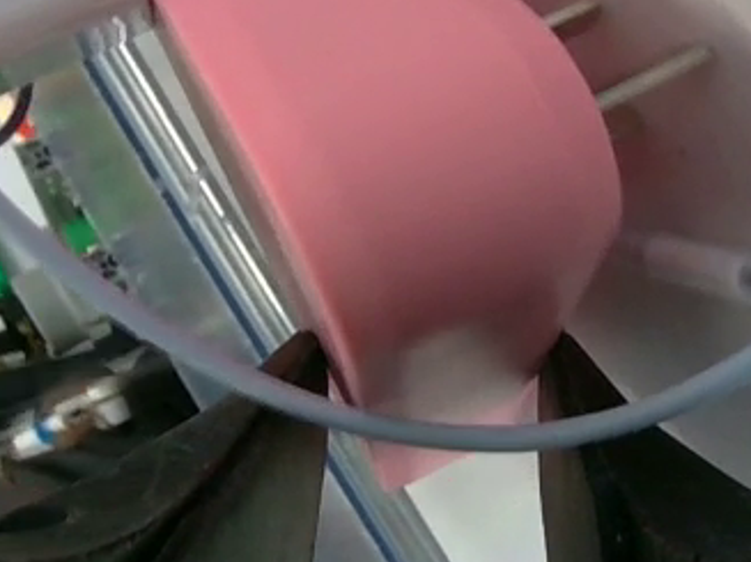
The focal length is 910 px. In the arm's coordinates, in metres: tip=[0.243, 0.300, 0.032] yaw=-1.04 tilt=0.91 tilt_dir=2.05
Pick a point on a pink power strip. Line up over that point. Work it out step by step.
Pink power strip: at (409, 134)
Where the gripper would land: (534, 283)
Gap right in the image ≈ 0.018 m, after correcting for the viewing angle (in raw pixels, the point is left of the landing spot)
Gap up in the image ≈ 0.066 m
Image right, in the arm's axes = (cos(yaw), sin(yaw)) = (cos(-1.04), sin(-1.04)) = (0.506, -0.862)
Image up, in the arm's axes = (-sin(yaw), cos(yaw)) = (0.862, 0.506)
Move = gap right × image right + gap up × image up = 0.018 × (0.506, -0.862) + 0.066 × (0.862, 0.506) = (0.066, 0.018) m
Target = tip + move = (0.243, 0.300) + (0.066, 0.018) = (0.309, 0.318) m
Distance to move = √(0.066² + 0.018²) = 0.068 m
Already lined up (within 0.02 m)? 0.068 ≥ 0.02, so no
